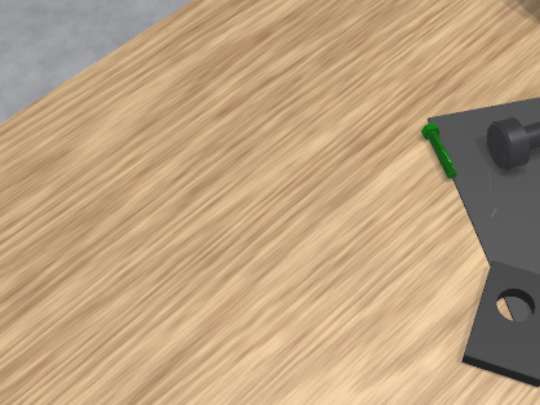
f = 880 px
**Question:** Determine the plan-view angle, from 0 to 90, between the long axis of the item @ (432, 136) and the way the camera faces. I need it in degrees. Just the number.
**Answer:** 12

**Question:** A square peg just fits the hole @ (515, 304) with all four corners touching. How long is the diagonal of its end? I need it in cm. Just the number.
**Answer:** 2.5

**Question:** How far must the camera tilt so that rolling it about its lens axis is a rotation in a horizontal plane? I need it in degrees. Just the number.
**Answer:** 37

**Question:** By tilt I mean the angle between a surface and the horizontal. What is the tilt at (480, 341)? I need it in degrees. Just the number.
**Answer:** 0

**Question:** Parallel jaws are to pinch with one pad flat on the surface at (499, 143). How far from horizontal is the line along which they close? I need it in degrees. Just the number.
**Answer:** 1

